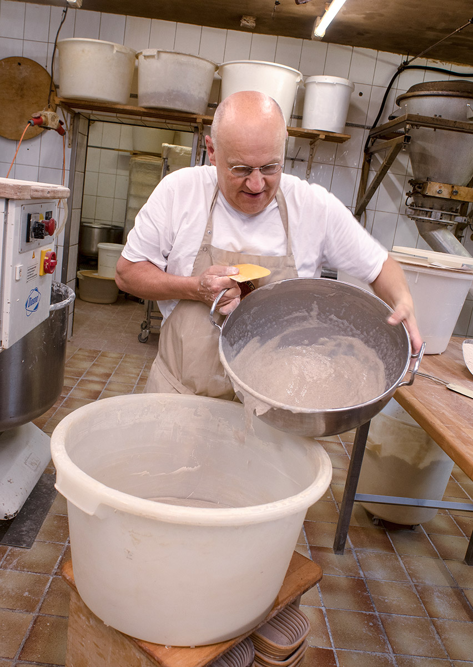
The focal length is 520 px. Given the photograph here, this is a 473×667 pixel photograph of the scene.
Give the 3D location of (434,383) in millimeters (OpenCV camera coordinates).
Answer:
(655, 166, 1733)

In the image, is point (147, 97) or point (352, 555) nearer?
point (352, 555)

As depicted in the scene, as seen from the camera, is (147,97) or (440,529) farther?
(147,97)

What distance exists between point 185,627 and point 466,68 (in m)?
4.47

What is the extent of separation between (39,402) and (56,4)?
3.24 metres

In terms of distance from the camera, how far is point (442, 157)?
3.42 meters

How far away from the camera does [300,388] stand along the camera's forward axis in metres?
1.27

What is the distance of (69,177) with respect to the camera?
13.3 feet

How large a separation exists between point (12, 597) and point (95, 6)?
12.5 ft

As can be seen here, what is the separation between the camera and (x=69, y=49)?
3.41m

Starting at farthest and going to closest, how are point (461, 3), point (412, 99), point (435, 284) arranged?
1. point (412, 99)
2. point (461, 3)
3. point (435, 284)

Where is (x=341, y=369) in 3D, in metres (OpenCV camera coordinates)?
(0.26, 0.09, 1.28)

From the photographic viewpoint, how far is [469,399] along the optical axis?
161 centimetres

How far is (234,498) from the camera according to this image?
1373mm

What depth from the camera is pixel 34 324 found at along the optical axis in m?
1.80

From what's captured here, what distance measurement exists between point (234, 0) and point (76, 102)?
1252mm

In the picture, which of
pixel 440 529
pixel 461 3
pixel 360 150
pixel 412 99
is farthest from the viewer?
pixel 360 150

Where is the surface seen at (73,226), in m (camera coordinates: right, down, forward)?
(-1.31, -0.85, 4.20)

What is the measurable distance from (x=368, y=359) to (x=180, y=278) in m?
0.50

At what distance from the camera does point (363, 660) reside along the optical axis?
162cm

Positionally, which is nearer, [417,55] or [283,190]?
[283,190]

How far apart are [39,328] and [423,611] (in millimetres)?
1710

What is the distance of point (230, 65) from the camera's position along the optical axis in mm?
3367
